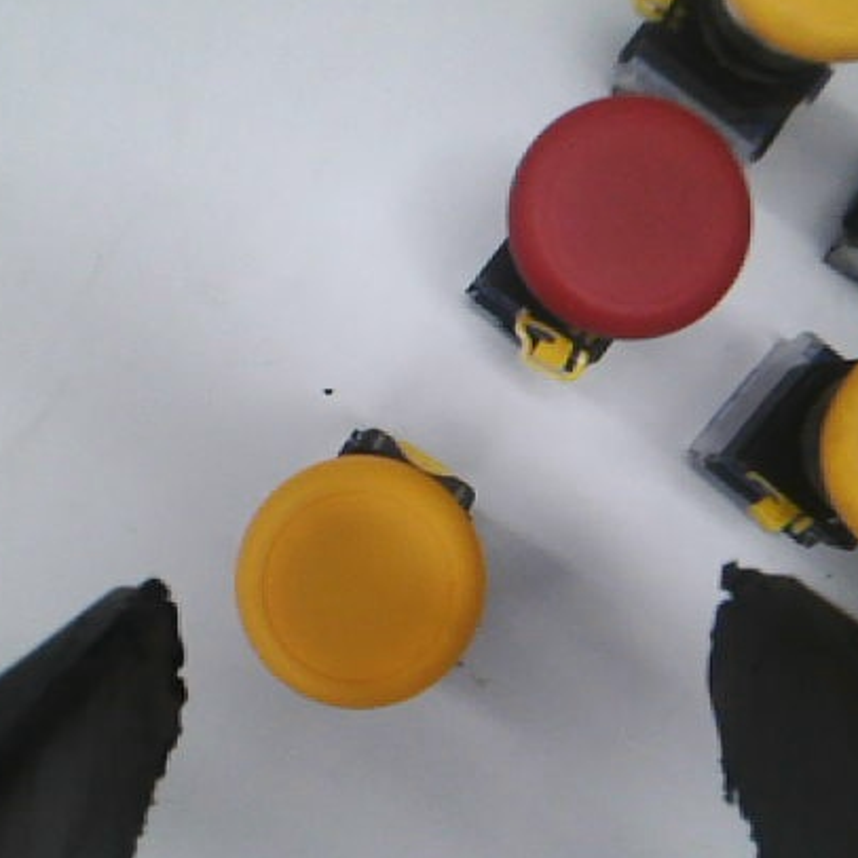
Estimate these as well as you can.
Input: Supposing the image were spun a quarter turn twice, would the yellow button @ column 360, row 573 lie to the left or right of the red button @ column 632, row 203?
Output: right
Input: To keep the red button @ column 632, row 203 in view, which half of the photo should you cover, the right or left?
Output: left
